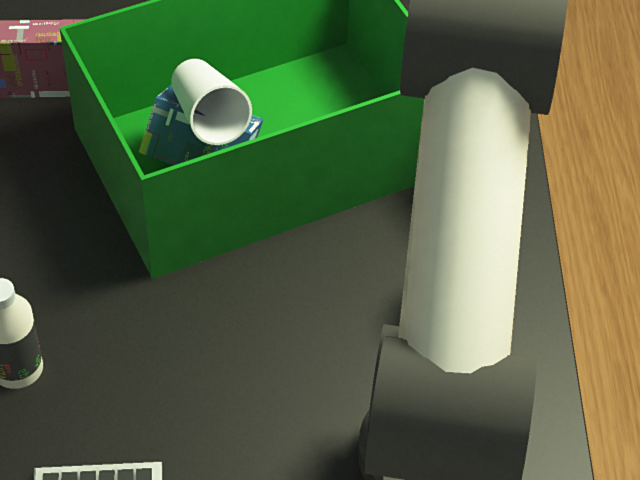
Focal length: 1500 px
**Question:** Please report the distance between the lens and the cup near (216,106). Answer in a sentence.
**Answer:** The distance from the camera to the cup near (216,106) comes out to 1.74 metres.

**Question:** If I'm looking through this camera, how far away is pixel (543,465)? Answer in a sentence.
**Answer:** The estimated depth of pixel (543,465) from the camera is 1.57 metres.

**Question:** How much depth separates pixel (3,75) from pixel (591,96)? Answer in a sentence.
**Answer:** The range offset of pixel (591,96) beyond pixel (3,75) is 1.33 metres.

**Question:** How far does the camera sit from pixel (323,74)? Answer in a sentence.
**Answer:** Looking through the camera, pixel (323,74) is about 1.93 metres away.

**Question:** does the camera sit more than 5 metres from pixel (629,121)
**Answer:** No

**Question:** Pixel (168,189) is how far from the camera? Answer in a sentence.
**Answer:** The distance between the lens and pixel (168,189) is 1.62 metres.

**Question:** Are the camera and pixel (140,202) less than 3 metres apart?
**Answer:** Yes

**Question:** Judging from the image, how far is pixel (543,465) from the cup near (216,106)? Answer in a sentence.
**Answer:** The real-world distance between pixel (543,465) and the cup near (216,106) is approximately 0.55 metres.

